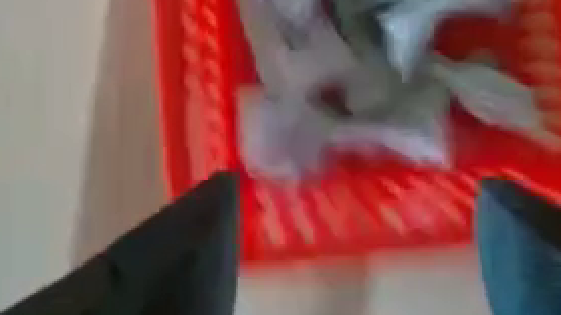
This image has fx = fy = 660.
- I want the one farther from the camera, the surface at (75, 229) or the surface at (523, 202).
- the surface at (75, 229)
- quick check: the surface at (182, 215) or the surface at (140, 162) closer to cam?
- the surface at (182, 215)
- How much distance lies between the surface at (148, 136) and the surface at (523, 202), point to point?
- 12.2 cm
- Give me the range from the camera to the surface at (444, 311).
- 19.7 cm
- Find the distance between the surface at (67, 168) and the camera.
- 19.1 cm
